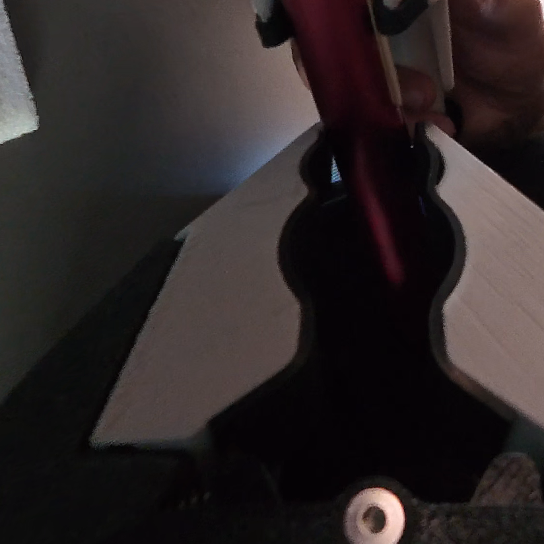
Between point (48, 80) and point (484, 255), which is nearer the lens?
The closer one is point (484, 255).
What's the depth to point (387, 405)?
I'd estimate 20.3 centimeters.
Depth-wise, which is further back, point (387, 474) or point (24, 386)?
The farther one is point (387, 474).
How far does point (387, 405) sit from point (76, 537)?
roughly 15.4 centimeters
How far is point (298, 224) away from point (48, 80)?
Around 13.1 centimeters, point to point.
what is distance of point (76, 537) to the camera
Close to 6.5 centimeters.
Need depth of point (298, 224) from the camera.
The camera is 9.8 centimeters from point (298, 224).
